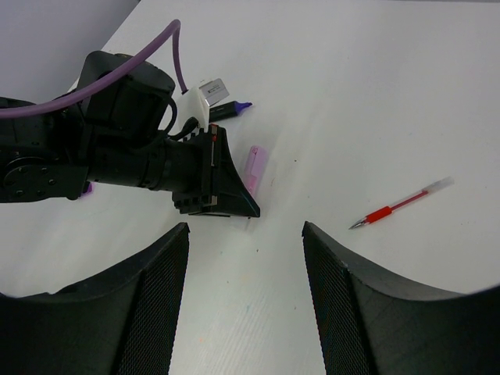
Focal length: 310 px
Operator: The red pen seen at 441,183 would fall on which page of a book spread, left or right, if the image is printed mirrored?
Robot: left
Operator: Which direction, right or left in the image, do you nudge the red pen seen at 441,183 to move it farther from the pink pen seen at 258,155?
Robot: right
